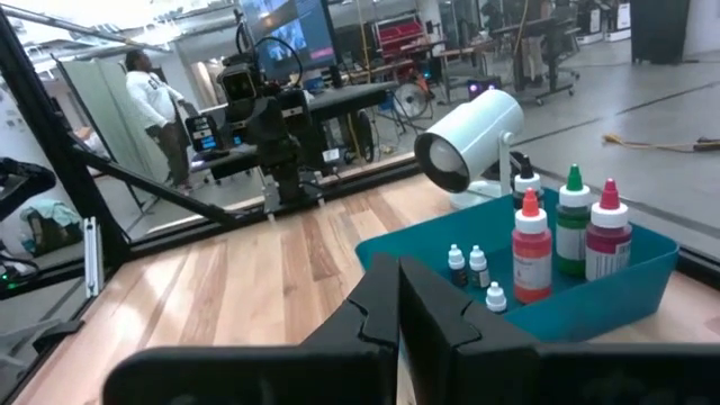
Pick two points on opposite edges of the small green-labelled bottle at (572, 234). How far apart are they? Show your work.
True span ≈ 11.7 cm
Opposite edges: (570, 273), (576, 164)
Apparent span = √((576 - 570)² + (273 - 164)²) = 109 px
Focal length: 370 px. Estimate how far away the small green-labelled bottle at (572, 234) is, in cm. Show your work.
Depth = focal length × true span / apparent span = 370 × 11.7 / 109 = 39.7 cm
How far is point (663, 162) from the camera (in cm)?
259.0
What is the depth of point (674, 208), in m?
2.029
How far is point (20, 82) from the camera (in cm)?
59.3
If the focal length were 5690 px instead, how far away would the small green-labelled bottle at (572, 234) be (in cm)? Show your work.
Depth = focal length × true span / apparent span = 5690 × 11.7 / 109 = 610.8 cm
